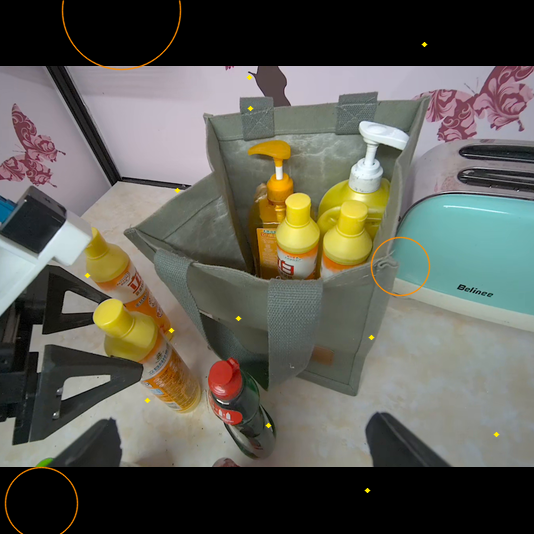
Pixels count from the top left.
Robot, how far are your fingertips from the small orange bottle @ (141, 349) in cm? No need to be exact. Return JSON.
{"value_cm": 20}

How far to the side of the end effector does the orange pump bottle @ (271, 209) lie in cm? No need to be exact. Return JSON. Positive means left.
{"left_cm": -3}

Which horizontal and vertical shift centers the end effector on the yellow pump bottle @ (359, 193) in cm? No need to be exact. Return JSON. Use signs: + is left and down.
{"left_cm": -14, "down_cm": -3}

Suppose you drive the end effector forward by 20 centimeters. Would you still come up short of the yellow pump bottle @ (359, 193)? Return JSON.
{"value": true}

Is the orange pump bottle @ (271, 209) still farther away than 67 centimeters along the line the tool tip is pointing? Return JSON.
{"value": false}

